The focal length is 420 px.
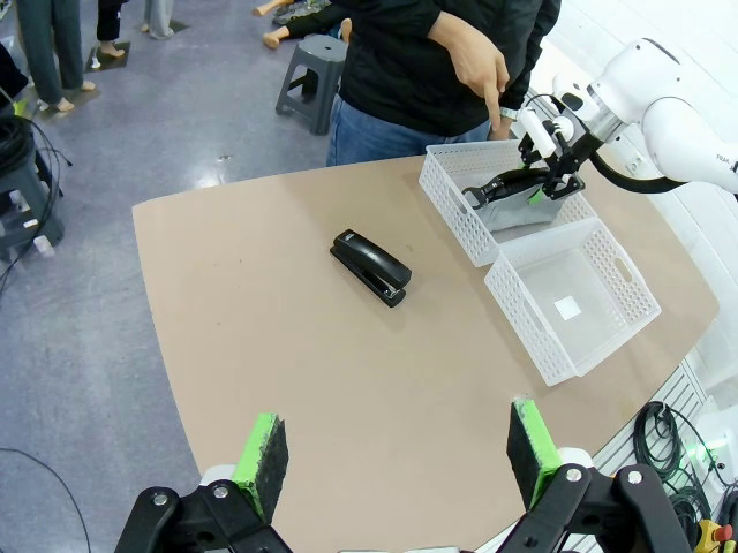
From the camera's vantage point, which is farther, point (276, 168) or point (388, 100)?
point (276, 168)

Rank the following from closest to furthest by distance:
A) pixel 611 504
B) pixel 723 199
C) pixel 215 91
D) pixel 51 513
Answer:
1. pixel 611 504
2. pixel 51 513
3. pixel 723 199
4. pixel 215 91

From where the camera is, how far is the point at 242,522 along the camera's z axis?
8.6cm

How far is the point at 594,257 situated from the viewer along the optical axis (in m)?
0.72

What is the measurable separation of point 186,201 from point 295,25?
8.047 ft

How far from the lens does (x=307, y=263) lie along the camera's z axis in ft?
1.83

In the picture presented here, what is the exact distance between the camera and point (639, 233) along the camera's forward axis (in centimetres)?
86.5

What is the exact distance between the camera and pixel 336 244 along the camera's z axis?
55.5 centimetres

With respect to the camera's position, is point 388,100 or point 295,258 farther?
point 388,100

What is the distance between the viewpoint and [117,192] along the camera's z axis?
1578 mm

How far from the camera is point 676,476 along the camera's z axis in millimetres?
707

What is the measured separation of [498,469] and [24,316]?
1.69m

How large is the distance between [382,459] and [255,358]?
0.19m

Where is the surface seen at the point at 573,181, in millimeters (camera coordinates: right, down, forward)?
(317, -188, 602)

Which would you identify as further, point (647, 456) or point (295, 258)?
point (647, 456)

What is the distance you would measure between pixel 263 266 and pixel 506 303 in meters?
0.35

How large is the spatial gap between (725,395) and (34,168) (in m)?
3.17

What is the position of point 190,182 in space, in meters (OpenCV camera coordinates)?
(-0.845, -0.524, 1.709)

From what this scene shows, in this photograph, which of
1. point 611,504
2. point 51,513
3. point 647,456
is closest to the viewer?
point 611,504

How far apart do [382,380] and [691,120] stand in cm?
51.0

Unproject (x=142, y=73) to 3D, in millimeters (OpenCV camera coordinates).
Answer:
(-1441, -1382, 2006)

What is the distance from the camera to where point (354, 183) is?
659 millimetres

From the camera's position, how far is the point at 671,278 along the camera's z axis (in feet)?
2.69
